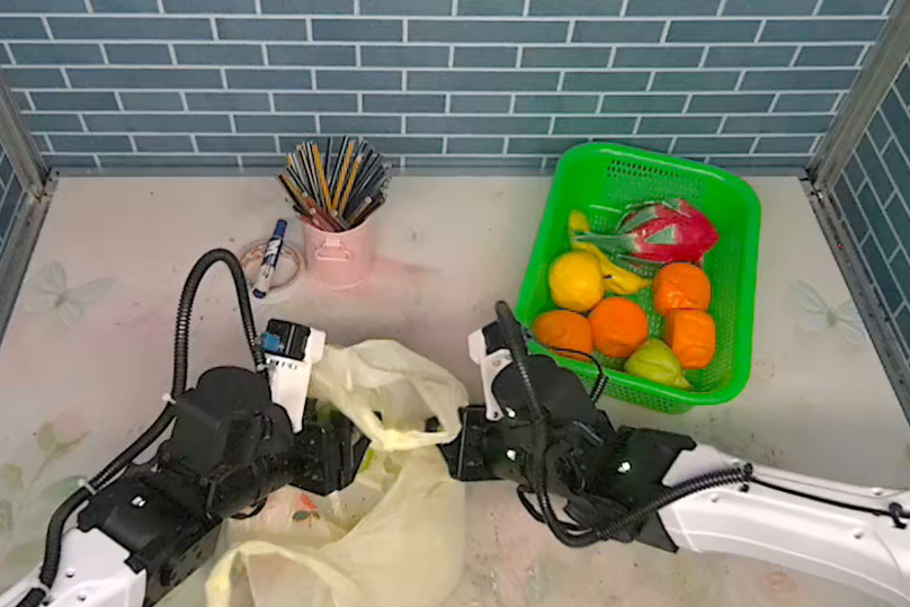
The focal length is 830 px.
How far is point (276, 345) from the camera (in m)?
0.709
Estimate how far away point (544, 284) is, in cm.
104.7
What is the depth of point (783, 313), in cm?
109.3
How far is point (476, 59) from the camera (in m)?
1.116
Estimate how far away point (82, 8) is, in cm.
105.4
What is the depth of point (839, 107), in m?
1.191
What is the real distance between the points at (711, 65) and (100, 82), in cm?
83.9
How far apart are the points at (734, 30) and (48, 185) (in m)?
0.993
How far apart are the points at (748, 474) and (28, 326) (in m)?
0.880
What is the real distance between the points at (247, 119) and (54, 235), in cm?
31.5
